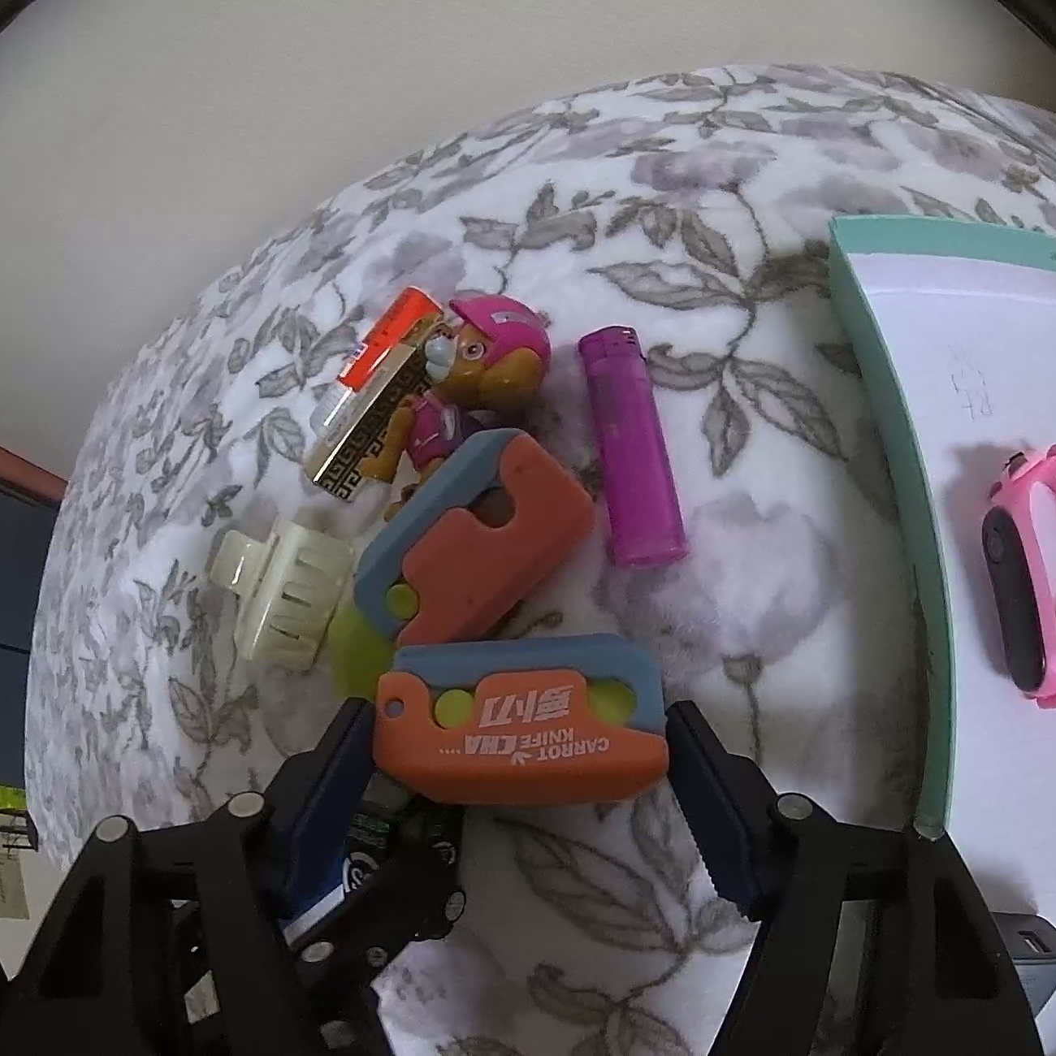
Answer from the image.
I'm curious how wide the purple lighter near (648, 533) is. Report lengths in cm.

1.9 cm

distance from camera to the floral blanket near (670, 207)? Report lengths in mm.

160 mm

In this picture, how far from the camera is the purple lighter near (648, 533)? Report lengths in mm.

126 mm

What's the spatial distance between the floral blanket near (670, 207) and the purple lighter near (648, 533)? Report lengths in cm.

14.8 cm

